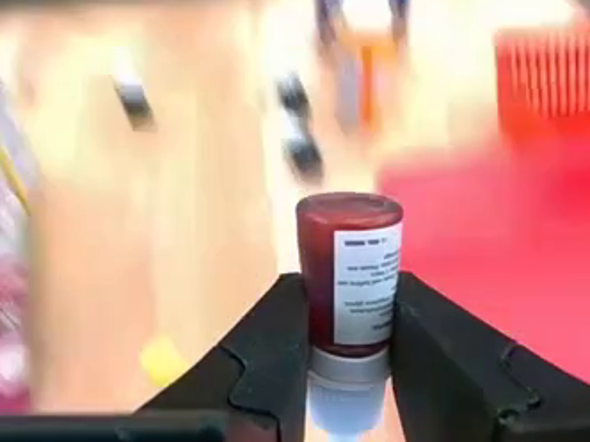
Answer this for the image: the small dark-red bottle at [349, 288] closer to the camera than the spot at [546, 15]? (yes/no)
yes
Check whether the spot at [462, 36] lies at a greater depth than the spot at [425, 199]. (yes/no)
yes
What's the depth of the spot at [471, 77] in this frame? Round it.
I'd estimate 46 cm.
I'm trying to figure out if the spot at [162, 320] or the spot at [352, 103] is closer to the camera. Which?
Going with the spot at [162, 320].
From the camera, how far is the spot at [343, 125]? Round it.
Close to 42 cm.
